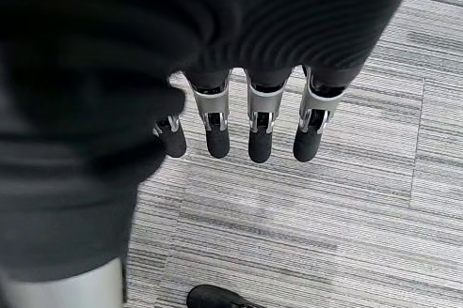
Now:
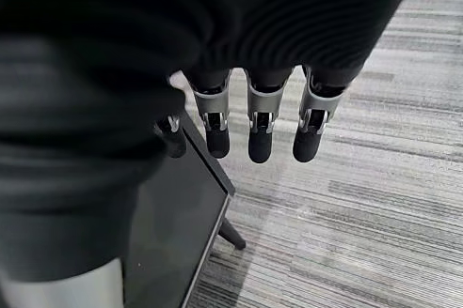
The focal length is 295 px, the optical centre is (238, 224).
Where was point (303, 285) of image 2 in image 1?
[193, 228]
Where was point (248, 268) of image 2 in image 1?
[136, 218]
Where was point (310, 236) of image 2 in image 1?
[197, 179]
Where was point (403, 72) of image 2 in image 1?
hidden
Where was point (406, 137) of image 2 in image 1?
hidden
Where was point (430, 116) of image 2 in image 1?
hidden
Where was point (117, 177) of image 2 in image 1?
on the gripper
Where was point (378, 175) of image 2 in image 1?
hidden
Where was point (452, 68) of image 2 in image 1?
hidden
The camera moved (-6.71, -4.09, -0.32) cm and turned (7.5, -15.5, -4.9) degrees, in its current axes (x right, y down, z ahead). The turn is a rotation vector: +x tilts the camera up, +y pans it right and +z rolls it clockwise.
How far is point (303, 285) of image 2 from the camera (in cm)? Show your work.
Same point in image 1: (193, 228)
Lens distortion: small
With the camera's turn undone = (193, 228) rotated by (-7.5, 15.5, 4.9) degrees = (271, 267)
Disparity in x = 271 - 303 = -32 px
Pixels from centre = 271 - 238 = 33 px
Depth = (focal length · move right - pixels from centre · move ahead) / disparity = (295 · (-6.71) - 33 · (-0.32)) / (-32) = (-1979.45 - (-10.56)) / (-32) = -1968.89 / (-32) = 61.5 cm
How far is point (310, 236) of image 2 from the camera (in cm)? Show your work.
Same point in image 1: (197, 179)
Lens distortion: small
With the camera's turn undone = (197, 179) rotated by (-7.5, 15.5, 4.9) degrees = (280, 218)
Disparity in x = 280 - 310 = -30 px
Pixels from centre = 280 - 238 = 42 px
Depth = (focal length · move right - pixels from centre · move ahead) / disparity = (295 · (-6.71) - 42 · (-0.32)) / (-30) = (-1979.45 - (-13.44)) / (-30) = -1966.01 / (-30) = 65.5 cm
